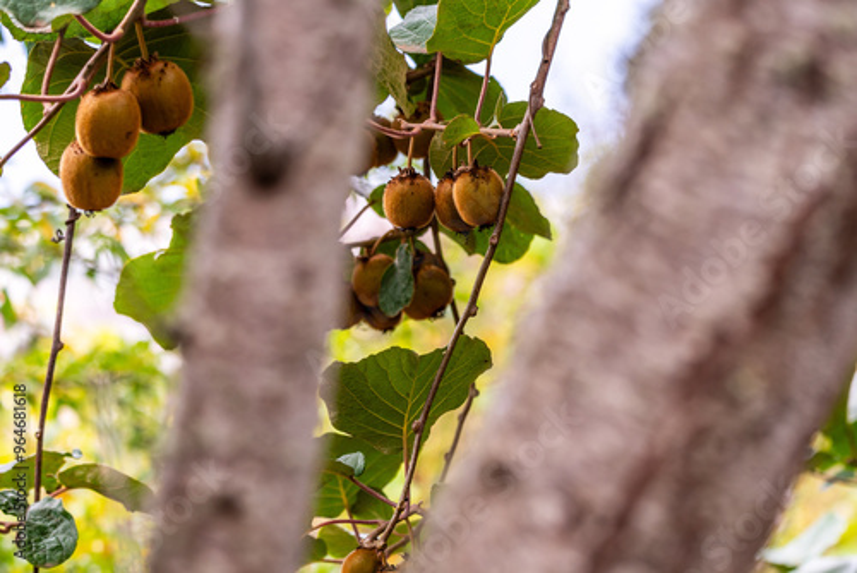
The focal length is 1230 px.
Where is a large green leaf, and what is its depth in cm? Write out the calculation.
Position in the image: (125, 57)
Endpoints: (21, 103), (203, 98)
Size in pixels = √((203 − 21)² + (103 − 98)²) = 182 px
Physical size ≈ 13.5 cm
Depth = focal length × physical size / size in pixels = 1230 × 13.5 / 182 = 91.2 cm
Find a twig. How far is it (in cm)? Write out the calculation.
Position in the image: (53, 354)
Endpoints: (33, 498), (74, 210)
Size in pixels = √((74 − 33)² + (498 − 210)²) = 291 px
Physical size ≈ 20.5 cm
Depth = focal length × physical size / size in pixels = 1230 × 20.5 / 291 = 86.6 cm
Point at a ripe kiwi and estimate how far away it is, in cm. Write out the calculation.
Position in the image: (160, 95)
Endpoints: (141, 59), (177, 127)
Size in pixels = √((177 − 141)² + (127 − 59)²) = 77 px
Physical size ≈ 5.1 cm
Depth = focal length × physical size / size in pixels = 1230 × 5.1 / 77 = 81.5 cm
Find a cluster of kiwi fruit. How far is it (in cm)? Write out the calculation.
Position in the image: (120, 129)
Endpoints: (65, 198), (173, 64)
Size in pixels = √((173 − 65)² + (198 − 64)²) = 172 px
Physical size ≈ 11.2 cm
Depth = focal length × physical size / size in pixels = 1230 × 11.2 / 172 = 80.1 cm
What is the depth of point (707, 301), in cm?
49.0
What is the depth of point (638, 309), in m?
0.49
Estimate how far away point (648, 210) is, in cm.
49.5
